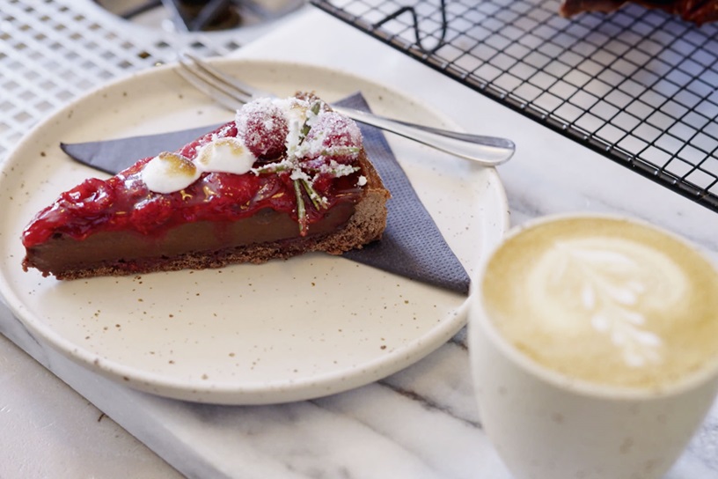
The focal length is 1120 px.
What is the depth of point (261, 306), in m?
0.450
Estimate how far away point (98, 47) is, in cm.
63.9
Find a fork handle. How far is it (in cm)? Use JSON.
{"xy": [441, 138], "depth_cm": 50.6}
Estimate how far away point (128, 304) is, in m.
0.453
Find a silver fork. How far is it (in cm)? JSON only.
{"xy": [415, 132], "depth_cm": 51.1}
